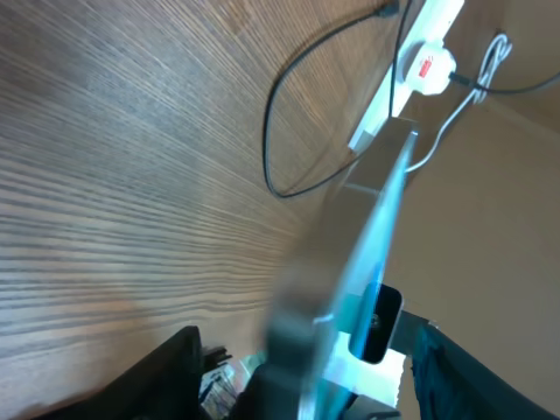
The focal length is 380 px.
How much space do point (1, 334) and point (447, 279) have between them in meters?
0.82

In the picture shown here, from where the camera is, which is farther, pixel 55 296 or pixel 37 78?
pixel 55 296

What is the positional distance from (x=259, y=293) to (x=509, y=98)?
74.4 centimetres

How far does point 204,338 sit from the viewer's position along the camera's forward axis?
52.0 cm

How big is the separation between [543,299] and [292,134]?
29.04 inches

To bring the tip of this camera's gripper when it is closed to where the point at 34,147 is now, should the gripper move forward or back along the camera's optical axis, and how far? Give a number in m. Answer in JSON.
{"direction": "forward", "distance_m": 0.096}

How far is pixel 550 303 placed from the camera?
29.92 inches

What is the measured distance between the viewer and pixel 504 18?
642 mm

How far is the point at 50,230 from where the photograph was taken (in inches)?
8.96

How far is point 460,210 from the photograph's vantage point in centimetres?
86.3

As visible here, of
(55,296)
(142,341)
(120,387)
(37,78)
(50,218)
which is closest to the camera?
(120,387)

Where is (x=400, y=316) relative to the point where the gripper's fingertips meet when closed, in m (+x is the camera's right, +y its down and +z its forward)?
(0.058, 0.023, 0.103)

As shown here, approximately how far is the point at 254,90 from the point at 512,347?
32.16 inches

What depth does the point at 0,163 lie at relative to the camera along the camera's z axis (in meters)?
0.18

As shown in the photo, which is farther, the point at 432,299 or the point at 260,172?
the point at 432,299

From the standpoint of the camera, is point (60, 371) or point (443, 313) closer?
point (60, 371)

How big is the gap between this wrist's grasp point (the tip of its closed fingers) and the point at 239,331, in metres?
0.55

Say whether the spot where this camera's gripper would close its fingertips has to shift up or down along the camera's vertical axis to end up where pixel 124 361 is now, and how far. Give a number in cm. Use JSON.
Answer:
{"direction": "down", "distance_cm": 11.8}

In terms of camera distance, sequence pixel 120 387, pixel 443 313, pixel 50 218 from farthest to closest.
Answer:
pixel 443 313
pixel 50 218
pixel 120 387

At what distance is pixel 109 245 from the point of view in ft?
0.89

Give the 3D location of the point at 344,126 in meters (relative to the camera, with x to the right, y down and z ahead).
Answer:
(0.075, -0.096, 0.433)

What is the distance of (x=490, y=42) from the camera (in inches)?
27.09

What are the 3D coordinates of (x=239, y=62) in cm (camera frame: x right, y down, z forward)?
(-2.6, -9.8, 25.3)

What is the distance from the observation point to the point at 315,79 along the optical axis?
13.04 inches

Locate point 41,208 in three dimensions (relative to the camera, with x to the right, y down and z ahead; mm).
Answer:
(-128, -1, 214)

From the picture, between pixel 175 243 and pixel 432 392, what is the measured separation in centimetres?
27.6

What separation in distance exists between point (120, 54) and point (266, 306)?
51.3 centimetres
